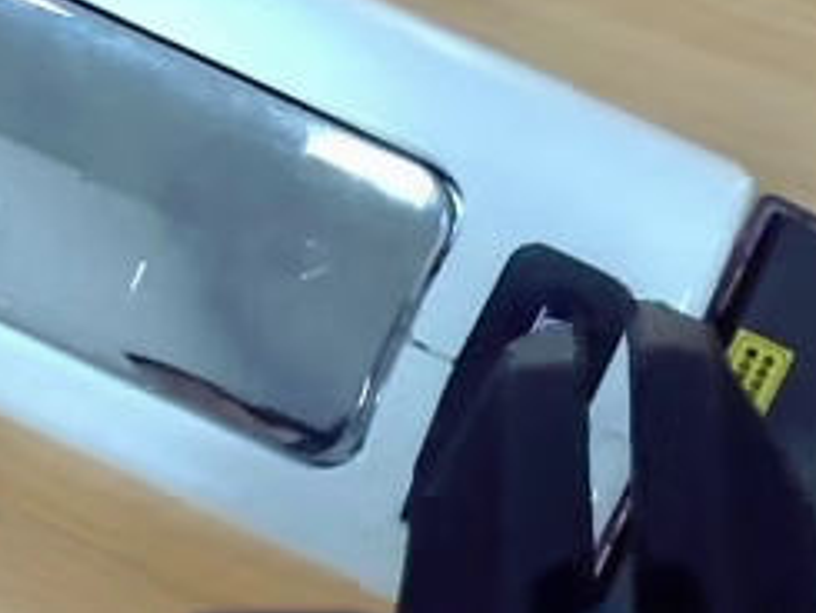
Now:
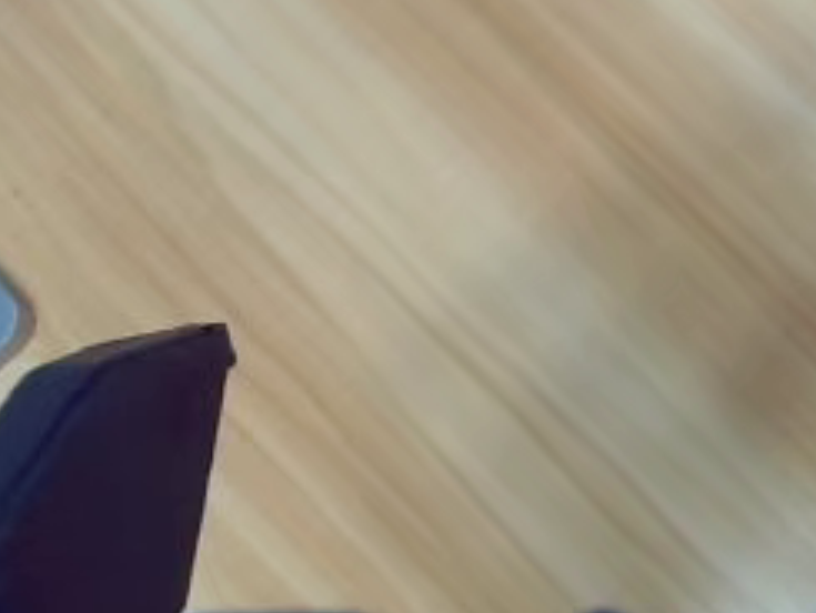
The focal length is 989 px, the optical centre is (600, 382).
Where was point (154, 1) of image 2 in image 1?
out of view
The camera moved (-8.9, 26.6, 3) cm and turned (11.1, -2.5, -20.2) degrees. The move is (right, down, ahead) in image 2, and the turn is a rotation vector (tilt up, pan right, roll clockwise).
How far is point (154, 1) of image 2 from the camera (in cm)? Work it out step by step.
In image 1: out of view, so can't triangulate
Estimated depth ≈ 33.9 cm
